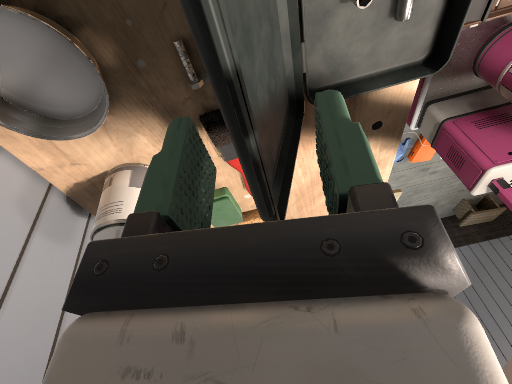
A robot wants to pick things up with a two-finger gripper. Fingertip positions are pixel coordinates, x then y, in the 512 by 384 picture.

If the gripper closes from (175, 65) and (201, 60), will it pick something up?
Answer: Yes

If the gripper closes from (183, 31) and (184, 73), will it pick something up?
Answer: No

